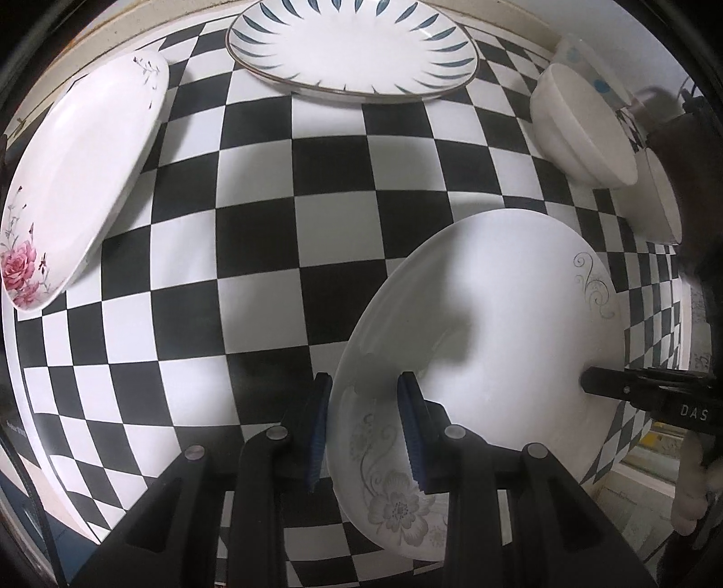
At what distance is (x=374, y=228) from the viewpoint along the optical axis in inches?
5.64

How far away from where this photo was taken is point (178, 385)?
0.397ft

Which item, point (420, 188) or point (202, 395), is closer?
point (202, 395)

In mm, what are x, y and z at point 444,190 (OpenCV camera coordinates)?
(49, -70, 151)

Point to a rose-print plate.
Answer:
[77,181]

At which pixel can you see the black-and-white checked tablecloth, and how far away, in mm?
(253, 235), 133 mm

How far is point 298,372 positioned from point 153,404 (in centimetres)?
9.2

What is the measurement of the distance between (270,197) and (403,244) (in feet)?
0.25

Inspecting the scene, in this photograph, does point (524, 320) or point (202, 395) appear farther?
point (524, 320)

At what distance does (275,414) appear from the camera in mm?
132

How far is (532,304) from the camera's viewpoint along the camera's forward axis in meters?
0.15

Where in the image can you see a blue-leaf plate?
(353, 50)

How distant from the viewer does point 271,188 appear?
135 millimetres

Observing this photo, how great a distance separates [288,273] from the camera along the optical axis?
13.5 cm

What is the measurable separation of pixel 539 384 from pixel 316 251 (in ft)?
0.55

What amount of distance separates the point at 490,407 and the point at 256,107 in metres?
0.24

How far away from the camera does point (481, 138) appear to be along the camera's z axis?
159mm

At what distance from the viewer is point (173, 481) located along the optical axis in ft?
0.17

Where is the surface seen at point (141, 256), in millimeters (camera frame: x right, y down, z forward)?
(-130, -29, 121)

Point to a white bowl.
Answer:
(583, 131)
